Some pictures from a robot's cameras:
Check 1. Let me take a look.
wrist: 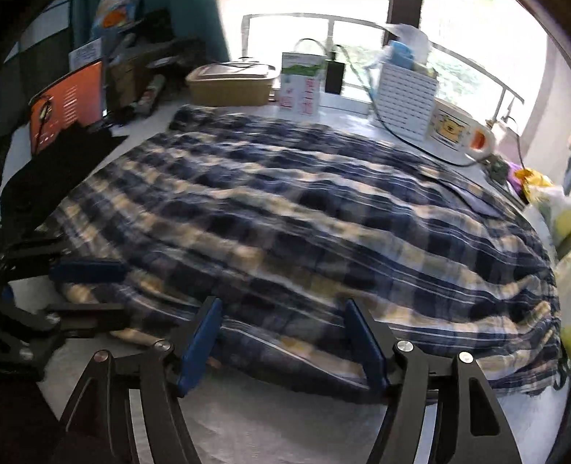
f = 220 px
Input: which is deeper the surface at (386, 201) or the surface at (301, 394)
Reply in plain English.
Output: Probably the surface at (386, 201).
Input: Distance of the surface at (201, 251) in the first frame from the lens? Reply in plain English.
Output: The camera is 132 mm from the surface at (201, 251) in the first frame.
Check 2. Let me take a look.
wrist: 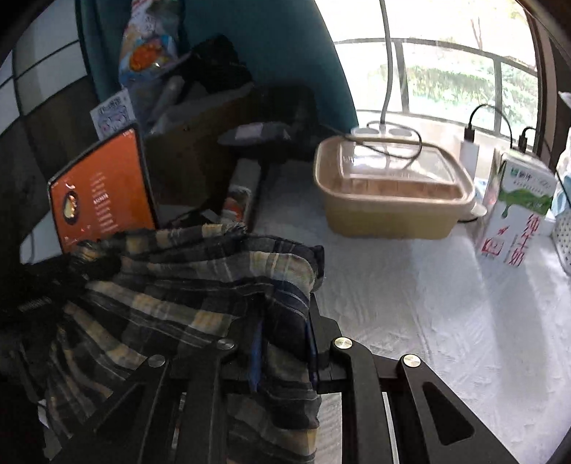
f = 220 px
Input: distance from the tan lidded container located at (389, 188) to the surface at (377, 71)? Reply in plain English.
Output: My estimate is 1738 mm.
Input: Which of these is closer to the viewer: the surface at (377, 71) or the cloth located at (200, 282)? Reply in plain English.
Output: It looks like the cloth located at (200, 282) is nearer.
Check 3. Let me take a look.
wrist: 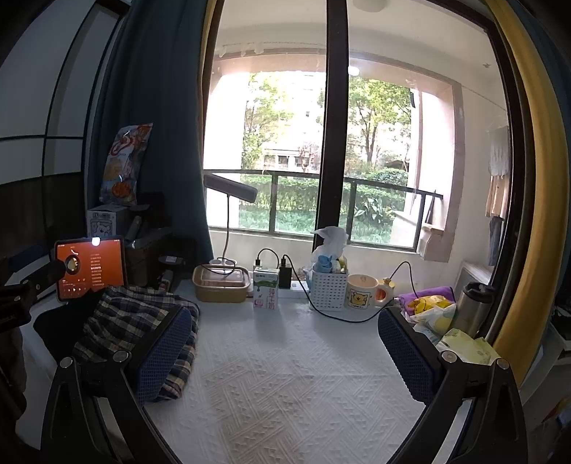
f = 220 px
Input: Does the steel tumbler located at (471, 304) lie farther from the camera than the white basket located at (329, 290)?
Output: no
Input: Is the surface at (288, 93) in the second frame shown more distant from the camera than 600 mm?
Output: no
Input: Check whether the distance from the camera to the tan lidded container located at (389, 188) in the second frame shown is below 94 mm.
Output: no
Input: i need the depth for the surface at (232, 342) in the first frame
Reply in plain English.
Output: I'd say 100 mm.
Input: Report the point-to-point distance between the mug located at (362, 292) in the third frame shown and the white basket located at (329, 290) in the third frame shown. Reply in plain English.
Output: The distance is about 91 mm.
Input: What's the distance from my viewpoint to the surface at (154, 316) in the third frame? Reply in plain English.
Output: 394 mm or so.
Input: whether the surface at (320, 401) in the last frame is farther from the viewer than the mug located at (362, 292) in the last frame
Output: no
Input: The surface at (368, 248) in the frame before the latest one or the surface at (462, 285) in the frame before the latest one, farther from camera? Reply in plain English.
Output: That would be the surface at (368, 248) in the frame before the latest one.
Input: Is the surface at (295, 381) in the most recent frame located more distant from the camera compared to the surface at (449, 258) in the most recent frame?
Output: no
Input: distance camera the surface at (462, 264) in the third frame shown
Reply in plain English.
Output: About 1827 mm.
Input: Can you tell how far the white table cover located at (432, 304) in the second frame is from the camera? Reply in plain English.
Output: The depth is 146 mm.
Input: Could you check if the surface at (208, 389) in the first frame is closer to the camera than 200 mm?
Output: yes
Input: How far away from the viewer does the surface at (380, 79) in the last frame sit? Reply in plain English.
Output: Close to 1623 mm.
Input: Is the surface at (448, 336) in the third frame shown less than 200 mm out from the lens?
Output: no
